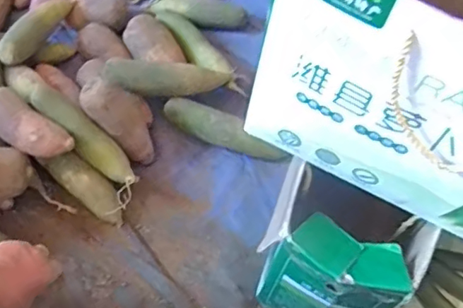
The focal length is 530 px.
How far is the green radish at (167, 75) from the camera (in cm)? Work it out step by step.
Edges: (102, 73), (228, 83)
Real span ~ 21.9 cm
Span in the image = sqrt((228 - 102)**2 + (83 - 73)**2) = 126 px
Depth = focal length * real span / span in the image = 530 * 21.9 / 126 = 92.1 cm
